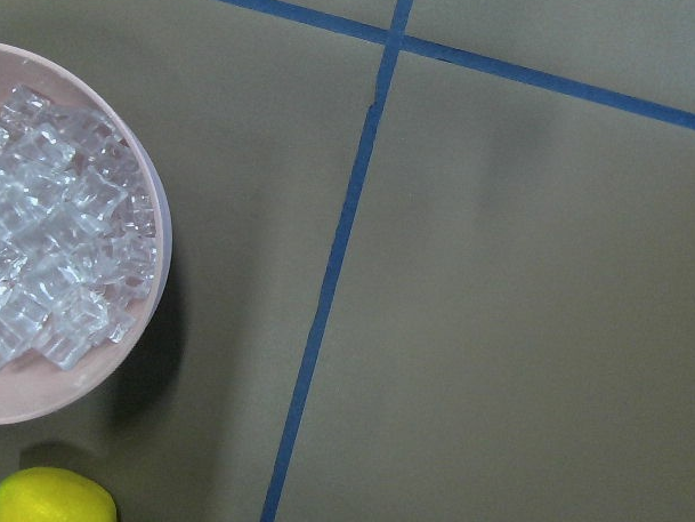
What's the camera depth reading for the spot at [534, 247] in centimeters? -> 36.8 cm
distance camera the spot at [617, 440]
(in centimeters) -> 38.4 cm
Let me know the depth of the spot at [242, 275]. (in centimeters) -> 37.2 cm
